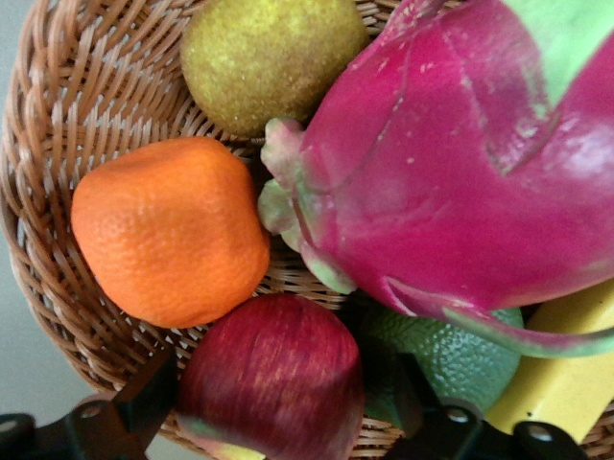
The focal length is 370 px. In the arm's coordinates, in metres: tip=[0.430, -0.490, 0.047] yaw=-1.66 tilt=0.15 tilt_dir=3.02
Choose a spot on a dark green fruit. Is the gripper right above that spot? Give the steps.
Dark green fruit: at (450, 359)
Spot straight below the gripper: (286, 374)
Gap right in the picture ≈ 0.066 m
Gap up in the picture ≈ 0.016 m
Picture right, in the arm's axes = (cos(yaw), sin(yaw)) = (cos(-1.66), sin(-1.66)) = (-0.089, -0.996)
Picture up, in the arm's axes = (-sin(yaw), cos(yaw)) = (0.996, -0.089)
Move = gap right × picture right + gap up × picture up = 0.066 × (-0.089, -0.996) + 0.016 × (0.996, -0.089) = (0.010, -0.067) m
Goal = tip + move = (0.430, -0.490) + (0.010, -0.067) = (0.440, -0.557) m
Distance to move = √(0.010² + (-0.067)²) = 0.068 m
Lined up (within 0.02 m)? 0.068 ≥ 0.02, so no
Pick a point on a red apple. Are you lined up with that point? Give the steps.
Red apple: at (273, 379)
Spot straight below the gripper: (286, 374)
Gap right in the picture ≈ -0.001 m
Gap up in the picture ≈ 0.023 m
Picture right, in the arm's axes = (cos(yaw), sin(yaw)) = (cos(-1.66), sin(-1.66)) = (-0.089, -0.996)
Picture up, in the arm's axes = (-sin(yaw), cos(yaw)) = (0.996, -0.089)
Move = gap right × picture right + gap up × picture up = -0.001 × (-0.089, -0.996) + 0.023 × (0.996, -0.089) = (0.023, -0.001) m
Goal = tip + move = (0.430, -0.490) + (0.023, -0.001) = (0.453, -0.491) m
Distance to move = √(0.023² + (-0.001)²) = 0.023 m
Lined up (within 0.02 m)? 0.023 ≥ 0.02, so no
